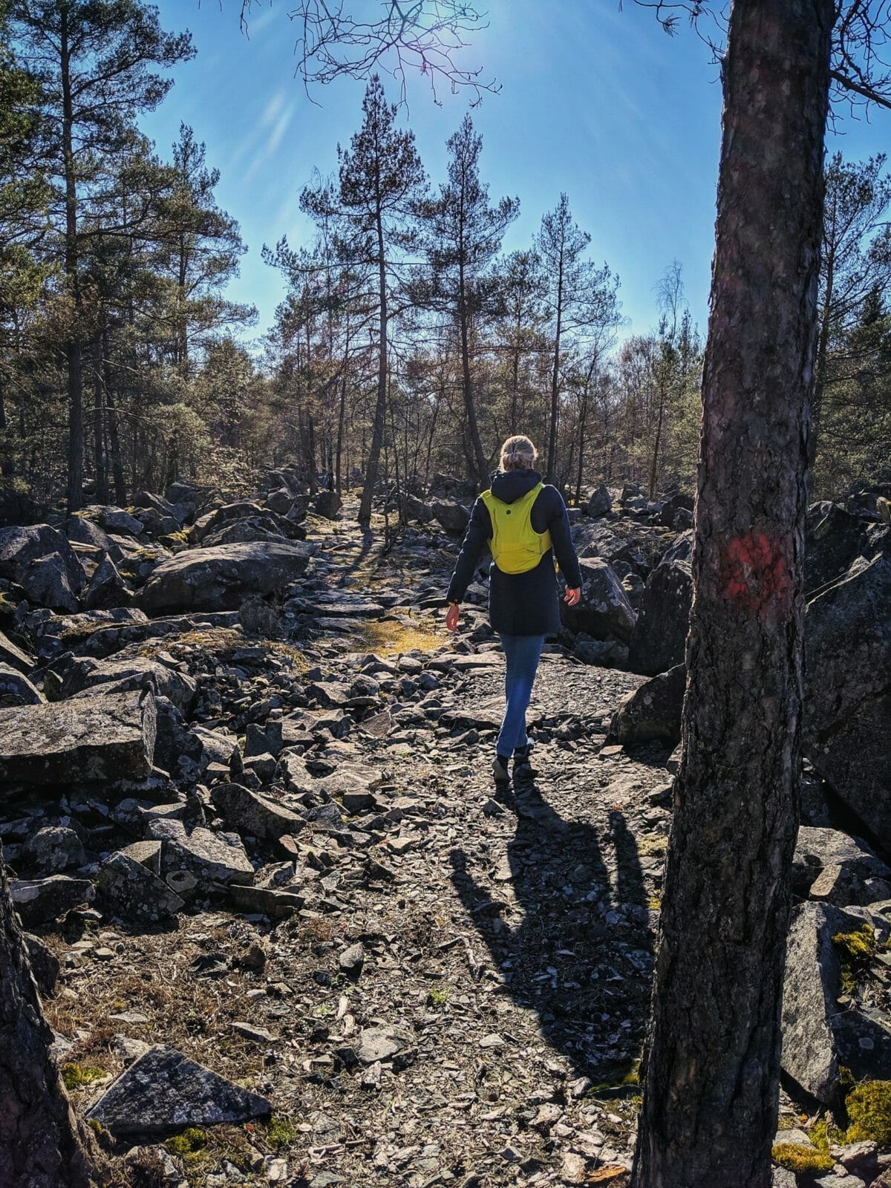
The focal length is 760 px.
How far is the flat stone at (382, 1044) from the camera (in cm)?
316.6
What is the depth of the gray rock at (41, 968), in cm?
317.4
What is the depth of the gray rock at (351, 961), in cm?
372.7
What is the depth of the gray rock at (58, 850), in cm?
415.2
